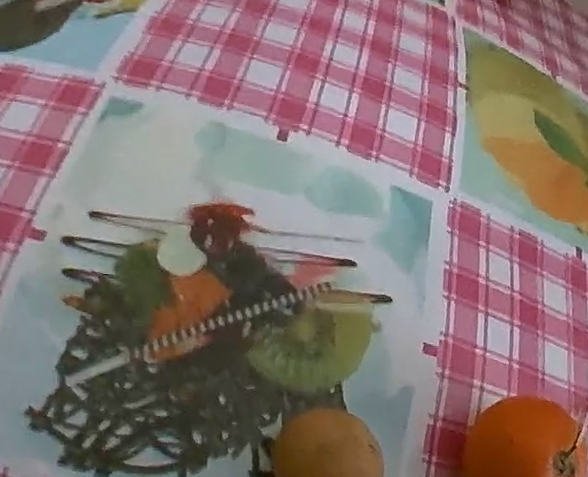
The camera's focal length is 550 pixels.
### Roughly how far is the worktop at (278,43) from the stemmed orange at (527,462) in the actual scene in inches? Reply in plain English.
The distance of the worktop at (278,43) from the stemmed orange at (527,462) is about 6.6 inches.

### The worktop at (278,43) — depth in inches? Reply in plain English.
From the viewpoint of this photo, the worktop at (278,43) is 8.0 inches away.

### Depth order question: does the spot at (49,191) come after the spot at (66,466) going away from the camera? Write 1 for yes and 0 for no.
1

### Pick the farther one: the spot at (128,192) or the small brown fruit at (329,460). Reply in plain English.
Between the spot at (128,192) and the small brown fruit at (329,460), the object deeper in the scene is the spot at (128,192).

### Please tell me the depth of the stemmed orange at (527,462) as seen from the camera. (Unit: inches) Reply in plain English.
In this image, the depth of the stemmed orange at (527,462) is roughly 4.6 inches.

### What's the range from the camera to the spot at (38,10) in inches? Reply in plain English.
In camera coordinates, the spot at (38,10) has a depth of 7.2 inches.

